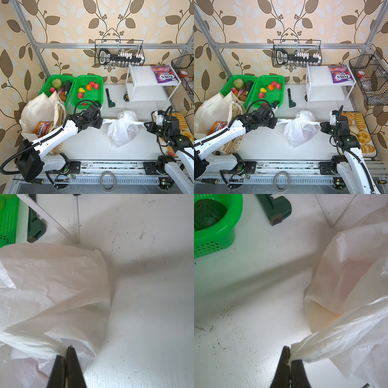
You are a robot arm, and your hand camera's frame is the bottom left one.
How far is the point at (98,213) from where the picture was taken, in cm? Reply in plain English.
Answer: The point at (98,213) appears at a camera distance of 28 centimetres.
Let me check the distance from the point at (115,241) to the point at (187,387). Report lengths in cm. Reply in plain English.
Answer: In the real scene, the point at (115,241) and the point at (187,387) are separated by 21 centimetres, point to point.
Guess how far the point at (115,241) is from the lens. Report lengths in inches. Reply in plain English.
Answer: The point at (115,241) has a depth from the camera of 10 inches.
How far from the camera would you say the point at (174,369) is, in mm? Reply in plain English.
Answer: The estimated depth of the point at (174,369) from the camera is 202 millimetres.
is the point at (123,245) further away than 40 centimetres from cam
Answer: no
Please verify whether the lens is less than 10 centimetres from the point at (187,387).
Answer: no
